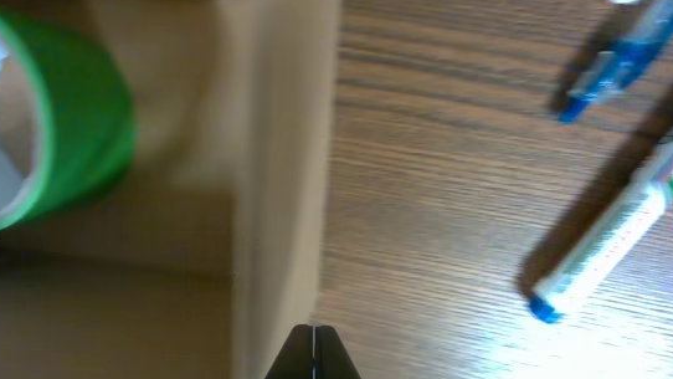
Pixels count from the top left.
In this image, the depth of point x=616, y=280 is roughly 175 millimeters.
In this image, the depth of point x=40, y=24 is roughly 158 millimeters.
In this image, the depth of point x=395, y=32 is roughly 168 millimeters.
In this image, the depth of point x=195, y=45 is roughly 179 millimeters.
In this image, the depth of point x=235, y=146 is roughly 186 millimeters.
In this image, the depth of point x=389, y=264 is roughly 187 millimeters.
